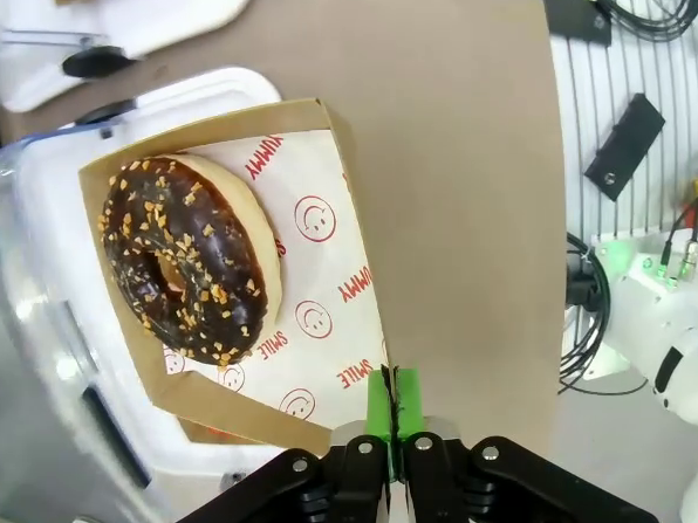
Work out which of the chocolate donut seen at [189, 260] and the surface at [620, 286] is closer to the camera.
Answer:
chocolate donut seen at [189, 260]
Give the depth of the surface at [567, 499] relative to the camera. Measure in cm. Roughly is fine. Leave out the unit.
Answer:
7
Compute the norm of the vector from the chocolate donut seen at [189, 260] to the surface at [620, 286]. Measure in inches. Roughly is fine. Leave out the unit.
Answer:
23
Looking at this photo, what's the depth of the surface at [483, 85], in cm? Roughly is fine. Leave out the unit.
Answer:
34
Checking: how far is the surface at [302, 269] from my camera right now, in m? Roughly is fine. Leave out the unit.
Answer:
0.16
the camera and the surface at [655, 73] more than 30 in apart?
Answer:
No.
